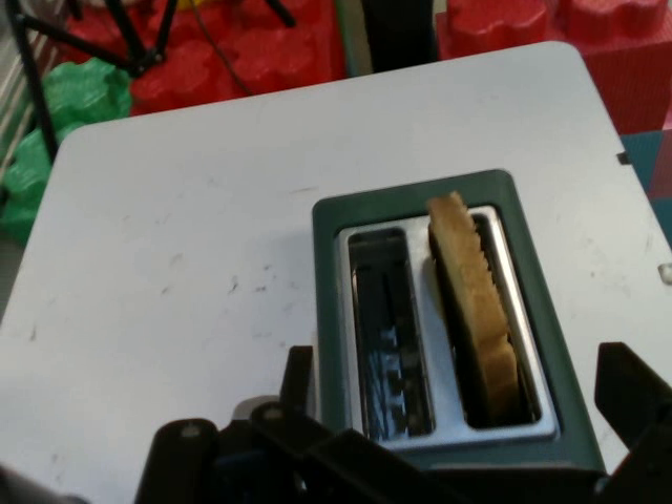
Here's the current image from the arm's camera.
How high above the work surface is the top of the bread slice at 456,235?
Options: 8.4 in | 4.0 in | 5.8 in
8.4 in
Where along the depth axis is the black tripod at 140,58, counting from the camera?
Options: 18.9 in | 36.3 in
36.3 in
